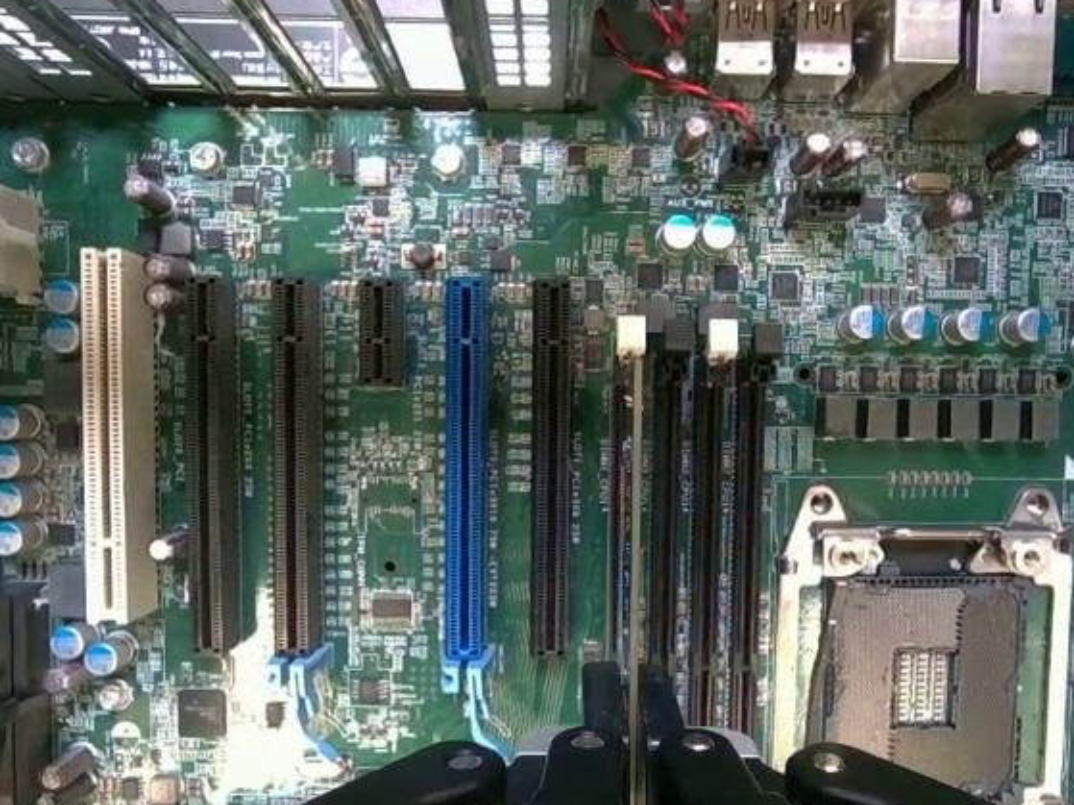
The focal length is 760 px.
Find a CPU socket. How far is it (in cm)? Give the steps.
Position in the image: (927, 661)
Endpoints: (775, 653), (1071, 656)
Apparent size = sqrt((1071 - 775)^2 + (656 - 653)^2) = 296 px
Actual size: about 7.7 cm
Depth = focal length * actual size / apparent size = 760 * 7.7 / 296 = 19.8 cm
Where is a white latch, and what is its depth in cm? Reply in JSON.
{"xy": [629, 333], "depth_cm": 17.0}
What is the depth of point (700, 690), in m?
0.188
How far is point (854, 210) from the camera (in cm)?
17.7
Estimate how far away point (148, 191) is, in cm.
17.0
